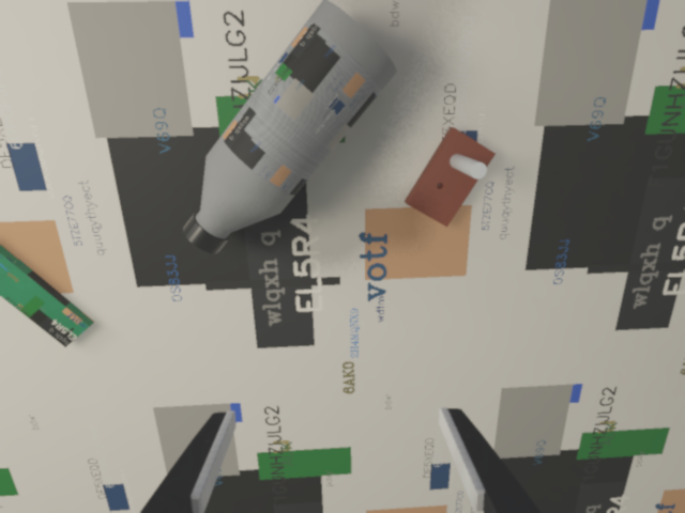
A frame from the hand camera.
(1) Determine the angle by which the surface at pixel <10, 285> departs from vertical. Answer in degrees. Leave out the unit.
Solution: 90
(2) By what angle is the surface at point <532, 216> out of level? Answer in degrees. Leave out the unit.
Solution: 0
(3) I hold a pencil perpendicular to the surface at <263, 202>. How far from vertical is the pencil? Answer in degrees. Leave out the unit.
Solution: 32
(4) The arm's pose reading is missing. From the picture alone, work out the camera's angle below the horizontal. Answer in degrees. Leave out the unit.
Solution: 70
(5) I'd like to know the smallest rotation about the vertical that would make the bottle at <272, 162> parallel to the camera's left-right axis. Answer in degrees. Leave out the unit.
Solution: 49
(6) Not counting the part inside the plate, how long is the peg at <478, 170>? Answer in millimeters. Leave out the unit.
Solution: 47
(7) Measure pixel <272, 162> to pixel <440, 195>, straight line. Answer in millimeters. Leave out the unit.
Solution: 137
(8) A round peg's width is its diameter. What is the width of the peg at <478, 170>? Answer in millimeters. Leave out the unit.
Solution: 11
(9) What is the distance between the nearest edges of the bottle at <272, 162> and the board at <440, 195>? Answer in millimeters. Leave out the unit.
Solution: 63
